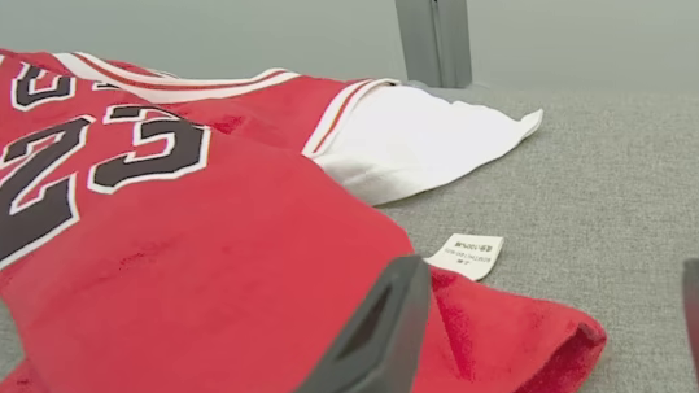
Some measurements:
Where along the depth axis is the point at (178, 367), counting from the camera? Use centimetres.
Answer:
19.6 cm.
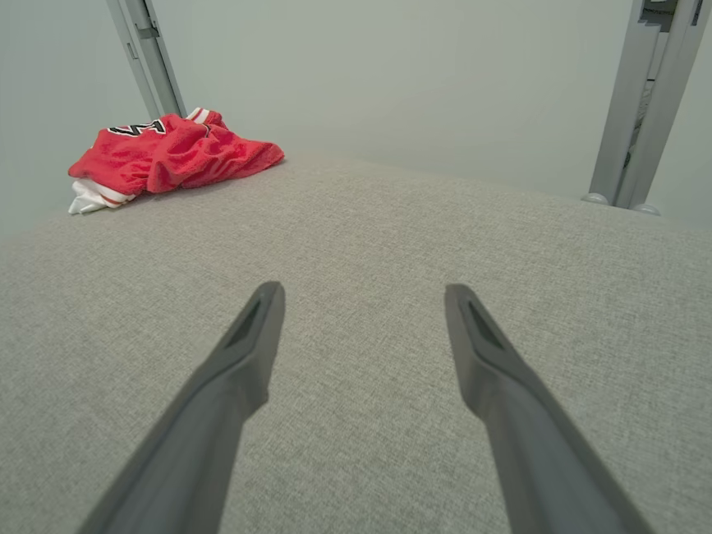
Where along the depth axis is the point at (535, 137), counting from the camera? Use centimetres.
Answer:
60.8 cm.
